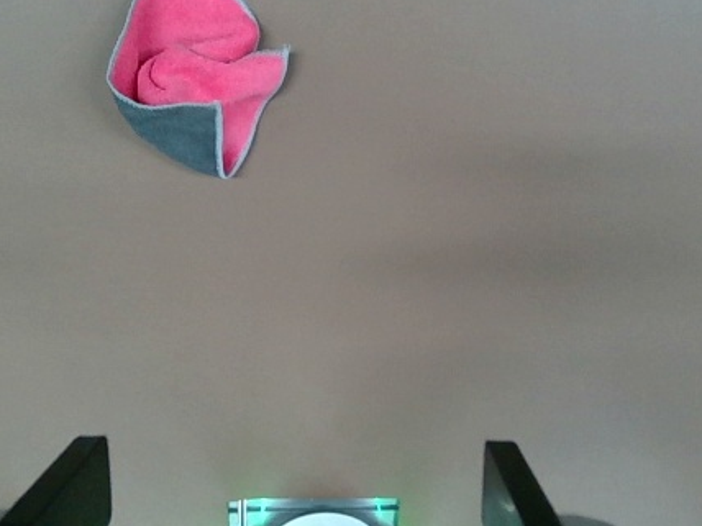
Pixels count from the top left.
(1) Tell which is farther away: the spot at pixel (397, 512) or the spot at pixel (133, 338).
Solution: the spot at pixel (397, 512)
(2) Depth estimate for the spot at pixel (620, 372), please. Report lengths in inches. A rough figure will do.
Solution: Estimated at 28 inches.
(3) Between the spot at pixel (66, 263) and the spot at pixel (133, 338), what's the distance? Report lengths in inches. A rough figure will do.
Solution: Roughly 4 inches.
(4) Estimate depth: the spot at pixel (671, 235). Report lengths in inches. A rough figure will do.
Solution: Depth: 25 inches.
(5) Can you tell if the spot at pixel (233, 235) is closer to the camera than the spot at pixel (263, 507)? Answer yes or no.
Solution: yes
